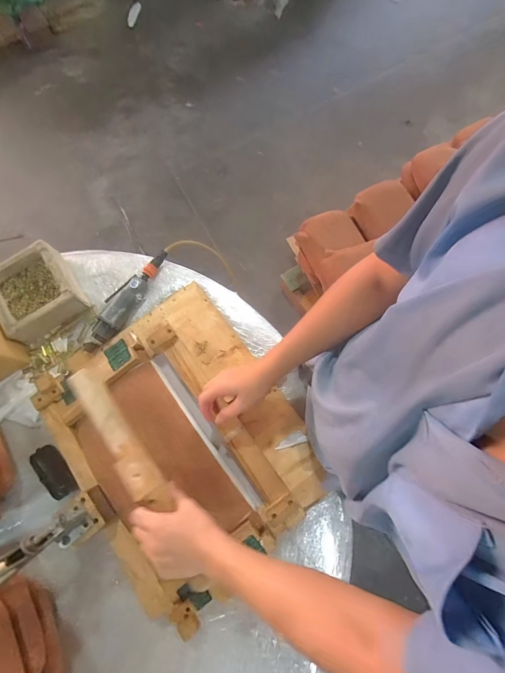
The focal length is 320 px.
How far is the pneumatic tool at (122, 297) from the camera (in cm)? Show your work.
Edges: (158, 253), (92, 352)
True span parallel to the image plane ≈ 26.8 cm
Apparent span = √((158 − 92)² + (352 − 253)²) = 119 px
Depth = focal length × true span ÷ apparent span = 320 × 26.8 ÷ 119 = 72.1 cm
